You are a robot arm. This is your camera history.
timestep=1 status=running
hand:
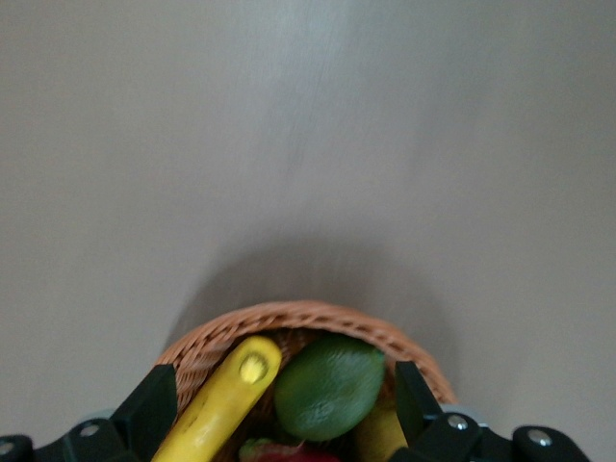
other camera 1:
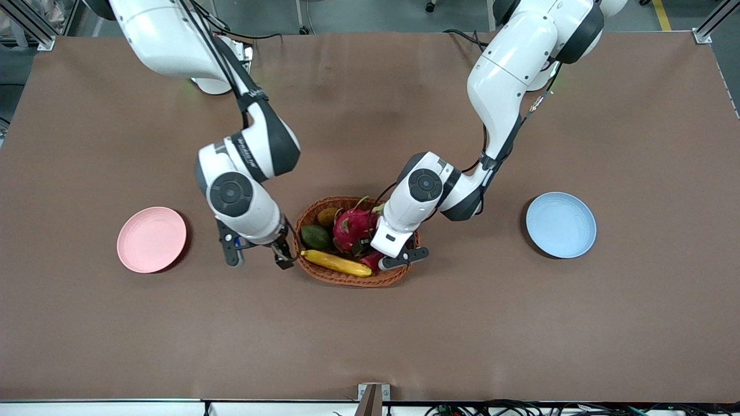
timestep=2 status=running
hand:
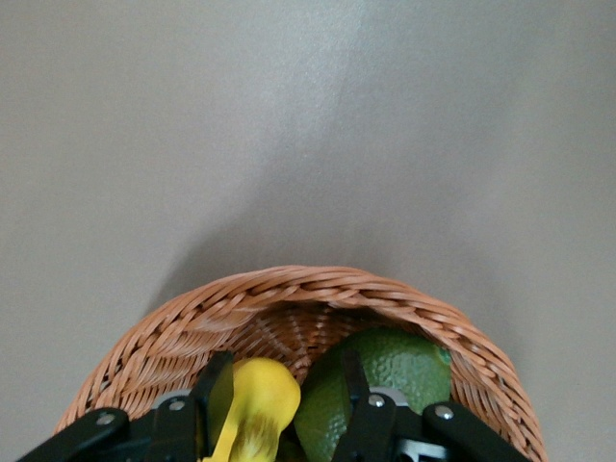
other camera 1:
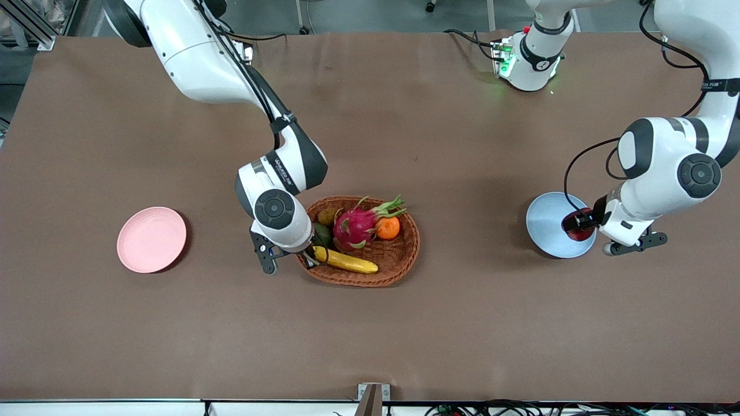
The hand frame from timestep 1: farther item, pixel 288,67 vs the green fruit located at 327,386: pixel 288,67
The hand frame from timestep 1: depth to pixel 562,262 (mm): 315
